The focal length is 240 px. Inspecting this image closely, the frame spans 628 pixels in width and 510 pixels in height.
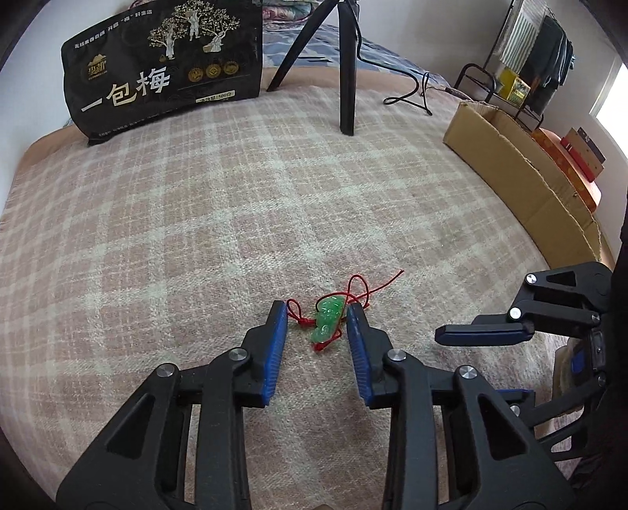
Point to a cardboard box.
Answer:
(522, 172)

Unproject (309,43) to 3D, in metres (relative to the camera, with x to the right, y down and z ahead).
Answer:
(-0.017, -0.605, 0.526)

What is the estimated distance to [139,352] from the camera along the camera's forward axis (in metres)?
0.096

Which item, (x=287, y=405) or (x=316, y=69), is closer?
(x=287, y=405)

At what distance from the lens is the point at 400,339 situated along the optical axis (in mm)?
124

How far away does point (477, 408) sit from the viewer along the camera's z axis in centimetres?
4.7

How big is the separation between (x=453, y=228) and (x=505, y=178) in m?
0.117

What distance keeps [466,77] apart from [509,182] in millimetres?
2182

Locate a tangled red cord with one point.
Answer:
(362,288)

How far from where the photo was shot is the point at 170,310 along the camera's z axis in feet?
0.368

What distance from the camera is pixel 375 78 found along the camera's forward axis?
1.119ft

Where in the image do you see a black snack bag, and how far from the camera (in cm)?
(165, 66), 16.0 cm

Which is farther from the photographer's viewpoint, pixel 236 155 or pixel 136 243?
pixel 236 155

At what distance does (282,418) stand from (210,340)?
0.176ft

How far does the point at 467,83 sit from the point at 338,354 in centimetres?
246.9

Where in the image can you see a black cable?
[412,93]

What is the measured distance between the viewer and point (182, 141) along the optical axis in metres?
0.185

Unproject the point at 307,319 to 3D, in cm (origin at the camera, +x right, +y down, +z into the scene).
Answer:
(-0.4, 3.8, 12.4)

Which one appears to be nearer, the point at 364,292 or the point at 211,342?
the point at 211,342

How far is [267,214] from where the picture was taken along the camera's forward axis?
0.509 ft

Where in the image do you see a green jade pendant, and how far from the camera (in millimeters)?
(327, 319), 122 millimeters

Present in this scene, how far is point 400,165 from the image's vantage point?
0.207m
